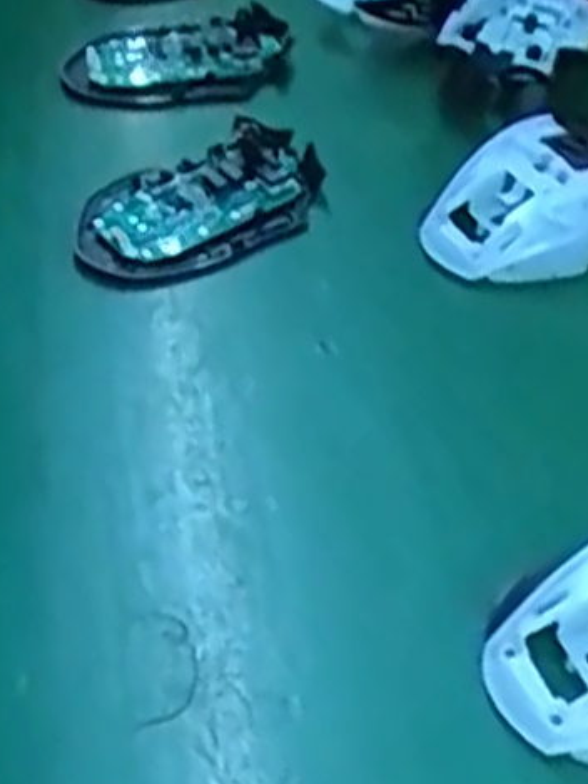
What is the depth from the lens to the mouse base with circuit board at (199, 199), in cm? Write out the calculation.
Edges: (85, 268), (315, 150)
Actual size parallel to the image plane ≈ 11.3 cm
Size in the image = √((315 − 85)² + (268 − 150)²) = 259 px
Focal length ≈ 1180 px
Depth = focal length × actual size ÷ size in the image = 1180 × 11.3 ÷ 259 = 51.5 cm
